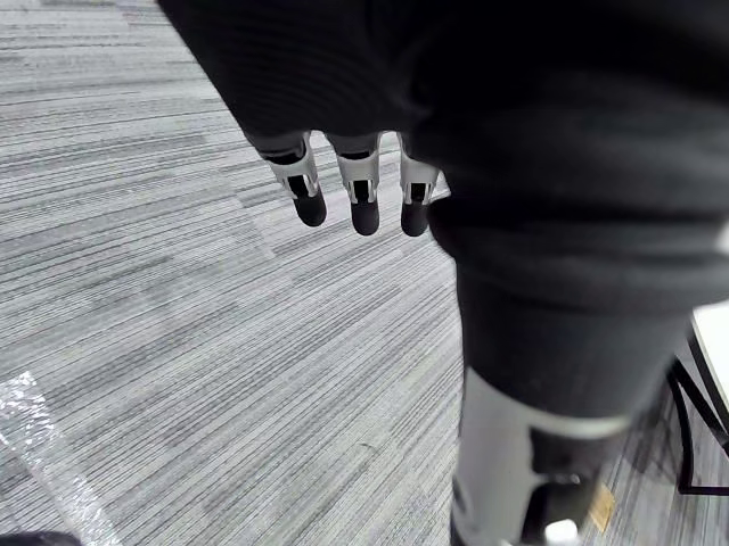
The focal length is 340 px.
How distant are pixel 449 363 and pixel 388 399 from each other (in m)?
0.167

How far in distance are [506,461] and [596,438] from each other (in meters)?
0.020

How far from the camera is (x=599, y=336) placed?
0.205ft

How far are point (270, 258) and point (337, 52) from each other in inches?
23.23

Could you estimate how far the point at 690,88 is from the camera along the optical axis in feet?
0.152

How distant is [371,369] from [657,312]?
0.603 meters

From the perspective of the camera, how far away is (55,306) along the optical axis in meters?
0.461

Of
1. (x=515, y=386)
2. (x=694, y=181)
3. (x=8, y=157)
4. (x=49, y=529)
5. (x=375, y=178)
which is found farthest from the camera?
(x=8, y=157)

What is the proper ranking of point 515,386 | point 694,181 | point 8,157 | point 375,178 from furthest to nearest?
point 8,157 > point 375,178 > point 515,386 > point 694,181

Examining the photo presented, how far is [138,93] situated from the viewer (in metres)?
0.623

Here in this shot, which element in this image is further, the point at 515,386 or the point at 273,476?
the point at 273,476

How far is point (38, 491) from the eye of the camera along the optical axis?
1.280 feet

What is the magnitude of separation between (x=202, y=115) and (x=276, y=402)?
0.552 meters

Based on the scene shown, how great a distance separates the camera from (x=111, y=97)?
59.9cm

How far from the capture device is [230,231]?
60.6 centimetres

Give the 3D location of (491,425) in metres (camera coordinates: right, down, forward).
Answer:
(0.027, 0.033, 0.080)

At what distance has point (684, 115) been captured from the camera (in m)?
0.048

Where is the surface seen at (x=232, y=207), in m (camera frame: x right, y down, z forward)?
(-0.255, -0.138, 0.623)

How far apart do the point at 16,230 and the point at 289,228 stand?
383 mm

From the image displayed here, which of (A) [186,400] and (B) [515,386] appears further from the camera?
(A) [186,400]

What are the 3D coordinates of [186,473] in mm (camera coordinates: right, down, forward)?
(-253, 256, 465)

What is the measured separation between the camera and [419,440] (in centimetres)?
63.6

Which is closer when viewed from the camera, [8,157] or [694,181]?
[694,181]
